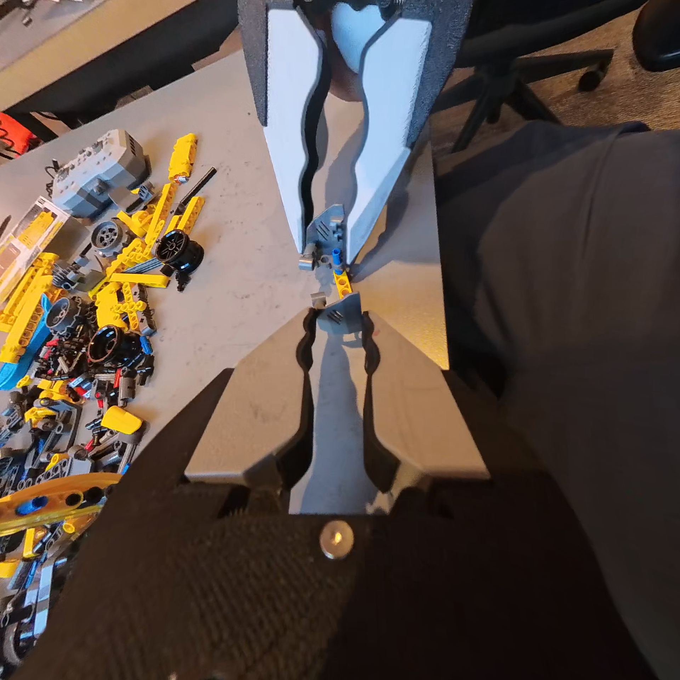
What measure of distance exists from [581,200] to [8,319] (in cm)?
52.8

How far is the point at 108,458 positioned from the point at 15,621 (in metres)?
0.079

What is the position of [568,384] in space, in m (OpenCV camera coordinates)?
(0.159, 0.031, 0.199)

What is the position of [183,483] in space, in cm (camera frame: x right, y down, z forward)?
(-3.4, 3.1, 6.2)

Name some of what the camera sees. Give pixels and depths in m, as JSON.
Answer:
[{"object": "pale grey desk", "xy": [239, 221], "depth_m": 0.241}, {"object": "small blue pin", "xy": [335, 254], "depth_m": 0.166}]

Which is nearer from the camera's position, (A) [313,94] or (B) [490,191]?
(A) [313,94]

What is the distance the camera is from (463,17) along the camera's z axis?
4.19 inches

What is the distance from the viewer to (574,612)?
0.045 m

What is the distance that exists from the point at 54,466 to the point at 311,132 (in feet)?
0.925

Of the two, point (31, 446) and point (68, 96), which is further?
point (68, 96)

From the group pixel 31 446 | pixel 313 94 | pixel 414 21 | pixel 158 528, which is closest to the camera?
pixel 158 528

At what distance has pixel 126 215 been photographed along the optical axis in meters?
0.293

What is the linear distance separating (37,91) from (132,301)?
1.525 ft

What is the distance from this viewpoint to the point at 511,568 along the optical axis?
0.152ft

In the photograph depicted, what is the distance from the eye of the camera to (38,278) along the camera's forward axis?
0.947 ft

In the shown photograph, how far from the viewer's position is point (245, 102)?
0.993 feet

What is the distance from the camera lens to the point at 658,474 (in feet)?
0.527

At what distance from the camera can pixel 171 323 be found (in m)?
0.226
